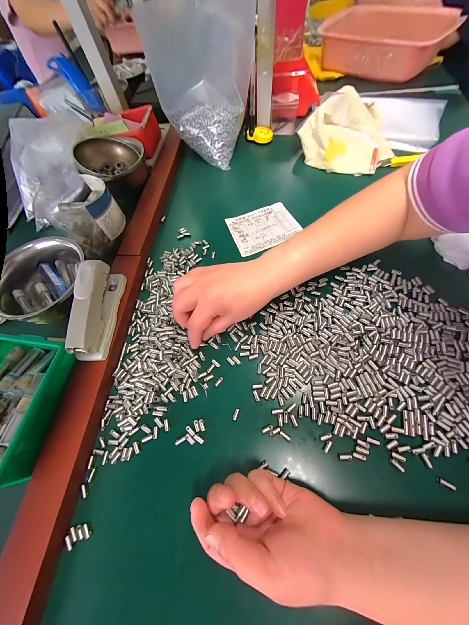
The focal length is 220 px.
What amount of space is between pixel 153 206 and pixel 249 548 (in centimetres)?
47.7

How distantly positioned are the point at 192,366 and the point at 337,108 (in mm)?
528

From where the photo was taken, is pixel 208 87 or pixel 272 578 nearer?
pixel 272 578

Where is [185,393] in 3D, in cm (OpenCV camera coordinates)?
(-5.9, 9.8, 26.5)

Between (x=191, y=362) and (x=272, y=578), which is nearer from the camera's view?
(x=272, y=578)

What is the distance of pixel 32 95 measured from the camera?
1.727 feet

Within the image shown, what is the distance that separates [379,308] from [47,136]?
23.09 inches

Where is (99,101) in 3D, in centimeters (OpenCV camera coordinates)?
(-29.6, -46.4, 47.9)

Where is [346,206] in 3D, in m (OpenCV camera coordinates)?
(0.139, -0.131, 0.271)

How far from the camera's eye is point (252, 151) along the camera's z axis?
487 millimetres

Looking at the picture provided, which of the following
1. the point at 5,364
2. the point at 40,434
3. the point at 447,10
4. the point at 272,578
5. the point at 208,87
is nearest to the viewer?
the point at 272,578

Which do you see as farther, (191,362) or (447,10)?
(447,10)

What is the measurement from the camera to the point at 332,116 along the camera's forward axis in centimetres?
41.1

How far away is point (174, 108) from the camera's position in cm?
42.4

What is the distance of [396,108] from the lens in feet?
1.486

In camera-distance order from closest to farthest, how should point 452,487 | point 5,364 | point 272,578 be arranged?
point 272,578 → point 452,487 → point 5,364

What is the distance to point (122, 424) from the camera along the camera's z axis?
0.825 feet

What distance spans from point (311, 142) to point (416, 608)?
59.1 centimetres

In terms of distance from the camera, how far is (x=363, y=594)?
0.148 metres

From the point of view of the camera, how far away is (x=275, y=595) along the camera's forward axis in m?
0.147

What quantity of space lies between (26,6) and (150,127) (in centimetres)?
88.8

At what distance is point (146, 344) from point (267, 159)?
457 mm

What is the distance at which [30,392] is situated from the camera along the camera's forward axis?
23.6 cm
